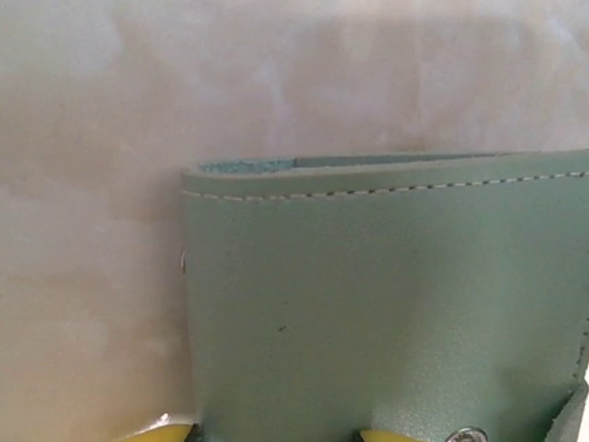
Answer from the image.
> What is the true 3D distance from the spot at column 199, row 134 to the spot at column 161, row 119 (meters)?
0.007 m.
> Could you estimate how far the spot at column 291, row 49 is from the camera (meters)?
0.091 m.
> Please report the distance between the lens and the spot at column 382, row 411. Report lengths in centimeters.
8.8 cm.
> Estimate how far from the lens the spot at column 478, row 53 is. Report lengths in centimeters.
11.2 cm.
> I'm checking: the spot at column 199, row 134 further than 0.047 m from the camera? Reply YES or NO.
YES.
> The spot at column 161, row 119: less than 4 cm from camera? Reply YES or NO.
NO.
